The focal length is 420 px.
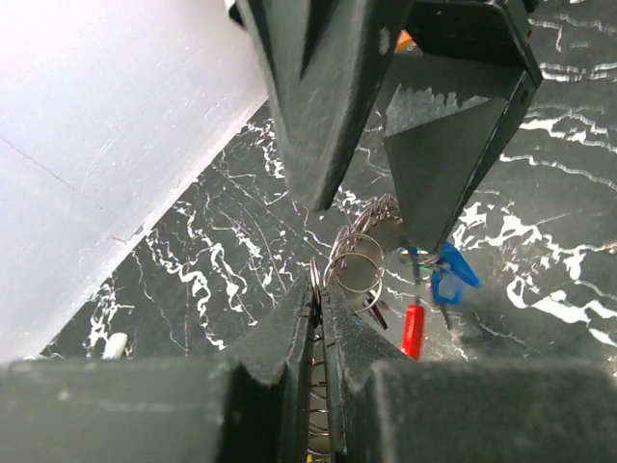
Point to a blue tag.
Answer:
(448, 271)

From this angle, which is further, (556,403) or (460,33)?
(460,33)

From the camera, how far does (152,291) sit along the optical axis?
0.53 metres

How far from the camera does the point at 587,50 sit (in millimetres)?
344

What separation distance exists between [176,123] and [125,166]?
94 millimetres

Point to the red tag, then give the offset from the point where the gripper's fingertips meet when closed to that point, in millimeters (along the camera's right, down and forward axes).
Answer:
(413, 331), offset (50, 32, 60)

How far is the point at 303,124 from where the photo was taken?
0.11 metres

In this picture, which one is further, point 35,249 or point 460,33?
point 35,249

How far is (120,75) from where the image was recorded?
55.2 cm

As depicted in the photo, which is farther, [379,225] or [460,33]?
[379,225]

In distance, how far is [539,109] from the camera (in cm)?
34.0

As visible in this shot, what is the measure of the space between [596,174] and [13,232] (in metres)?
0.65

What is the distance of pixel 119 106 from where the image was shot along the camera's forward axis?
1.854 feet

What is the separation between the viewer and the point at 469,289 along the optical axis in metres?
0.29

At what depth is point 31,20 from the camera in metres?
0.48

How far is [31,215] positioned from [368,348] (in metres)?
0.61

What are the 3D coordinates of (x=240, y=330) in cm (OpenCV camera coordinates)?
(-6.5, 9.5, 40.3)

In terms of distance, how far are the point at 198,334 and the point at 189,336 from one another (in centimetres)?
1.4

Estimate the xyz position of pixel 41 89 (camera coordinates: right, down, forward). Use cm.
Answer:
(-32.3, -17.3, 51.5)
